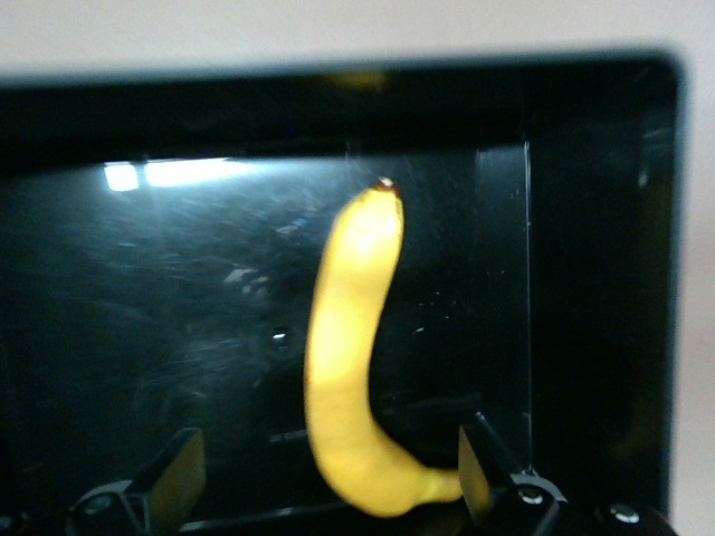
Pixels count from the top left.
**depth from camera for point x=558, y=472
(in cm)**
About 25.4 cm.

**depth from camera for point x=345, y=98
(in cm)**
About 16.6 cm.

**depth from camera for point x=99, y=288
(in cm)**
About 23.1 cm.

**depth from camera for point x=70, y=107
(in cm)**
About 14.7 cm.

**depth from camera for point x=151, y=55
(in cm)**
About 19.6 cm.

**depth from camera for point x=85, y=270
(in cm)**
About 22.9 cm.

